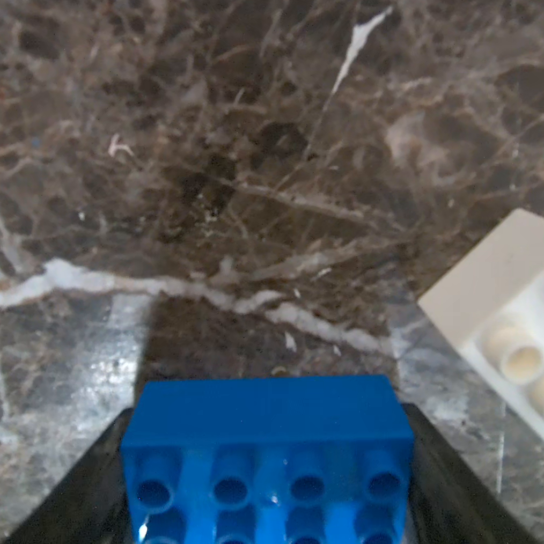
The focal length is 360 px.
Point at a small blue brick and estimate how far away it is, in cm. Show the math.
Pixel: (258, 460)
Endpoints: (122, 460), (411, 460)
Apparent size = 411 - 122 = 289 px
Real size ≈ 6.3 cm
Distance = focal length · real size / apparent size = 360 · 6.3 / 289 = 7.8 cm
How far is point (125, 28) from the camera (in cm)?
7.3
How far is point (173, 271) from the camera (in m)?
0.087
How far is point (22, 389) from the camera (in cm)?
9.5
